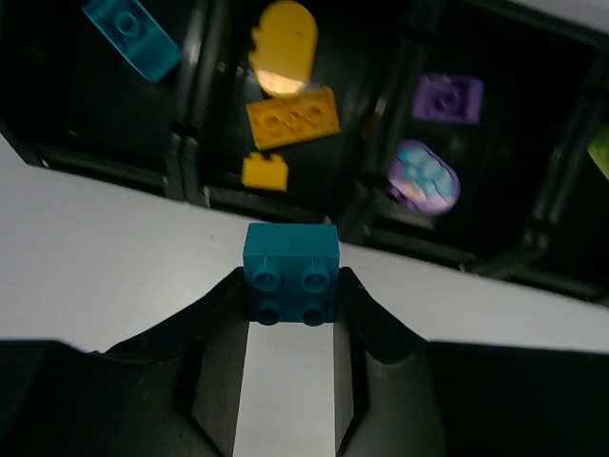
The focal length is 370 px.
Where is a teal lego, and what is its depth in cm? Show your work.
Position in the image: (290, 259)
Endpoints: (289, 320), (291, 223)
Size in the image = sqrt((291 - 289)^2 + (320 - 223)^2) = 97 px
Real size: about 3.7 cm
Depth = focal length * real size / size in the image = 370 * 3.7 / 97 = 14.1 cm
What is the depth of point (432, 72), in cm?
28.1
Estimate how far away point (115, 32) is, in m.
0.248
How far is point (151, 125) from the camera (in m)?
0.294
